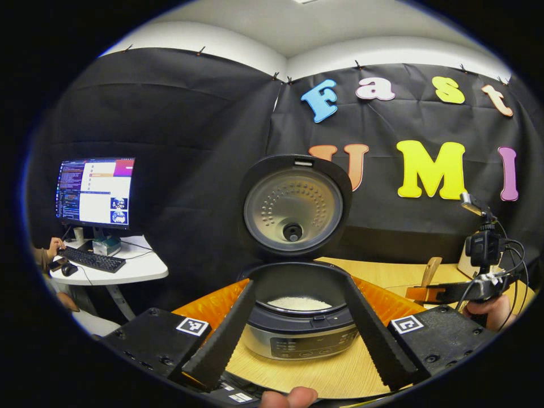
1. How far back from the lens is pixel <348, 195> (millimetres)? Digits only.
308
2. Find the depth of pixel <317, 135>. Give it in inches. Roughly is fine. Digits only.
35
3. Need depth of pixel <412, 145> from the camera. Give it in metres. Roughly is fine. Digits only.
0.56
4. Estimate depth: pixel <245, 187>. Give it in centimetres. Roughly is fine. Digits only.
29
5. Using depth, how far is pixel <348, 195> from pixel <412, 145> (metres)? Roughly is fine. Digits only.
0.58
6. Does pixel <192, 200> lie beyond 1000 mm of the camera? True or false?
false
